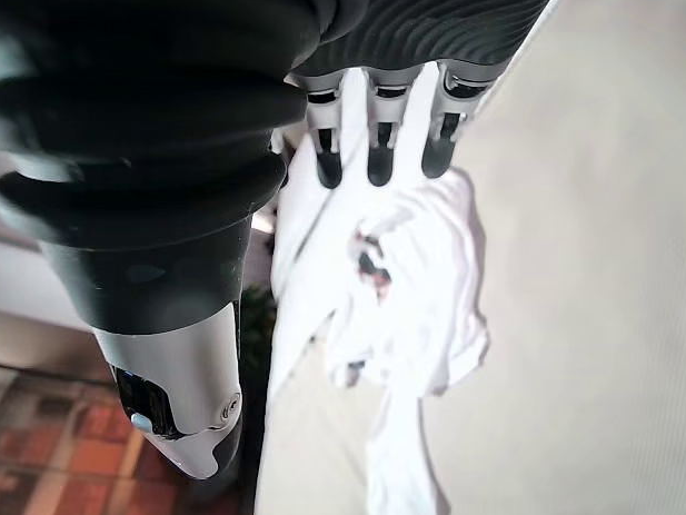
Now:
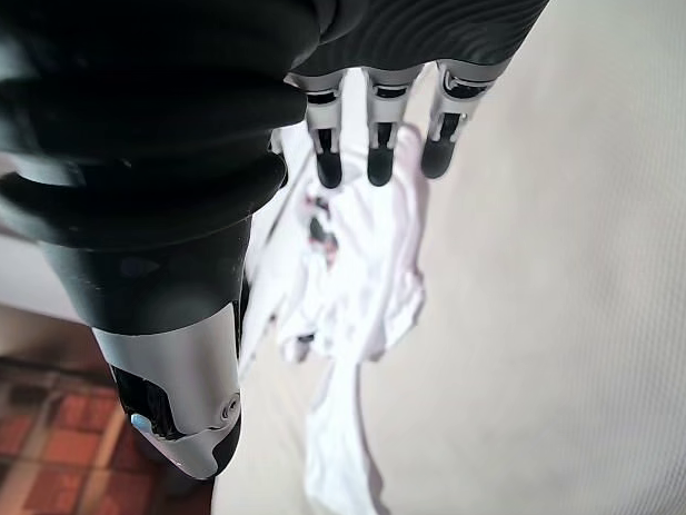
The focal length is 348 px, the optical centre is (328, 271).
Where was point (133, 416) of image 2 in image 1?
on the gripper
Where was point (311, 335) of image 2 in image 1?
[362, 362]
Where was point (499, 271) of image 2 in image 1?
[569, 325]
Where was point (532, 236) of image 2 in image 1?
[601, 295]
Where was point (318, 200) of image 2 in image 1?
[368, 237]
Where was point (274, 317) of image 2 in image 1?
[313, 339]
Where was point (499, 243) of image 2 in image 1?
[568, 298]
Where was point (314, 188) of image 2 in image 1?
[365, 228]
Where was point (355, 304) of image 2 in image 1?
[413, 339]
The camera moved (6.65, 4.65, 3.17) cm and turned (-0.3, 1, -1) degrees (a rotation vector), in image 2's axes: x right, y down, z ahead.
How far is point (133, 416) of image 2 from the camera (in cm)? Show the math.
Match in image 1: it moves with the camera, so can't triangulate
Depth ≈ 7.2 cm
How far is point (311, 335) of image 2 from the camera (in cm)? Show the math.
Match in image 1: (362, 362)
Lens distortion: small
Corrected for the turn = (362, 362) rotated by (0.3, -1, 1) degrees = (354, 360)
Parallax in x = 354 − 311 = 43 px
Pixels from centre = 354 − 328 = 26 px
Depth = (focal length × move right − pixels from centre × move ahead) / parallax = (348 × 6.65 − 26 × 3.17) / 43 = (2314.2 − 82.42) / 43 = 2231.78 / 43 = 51.9 cm
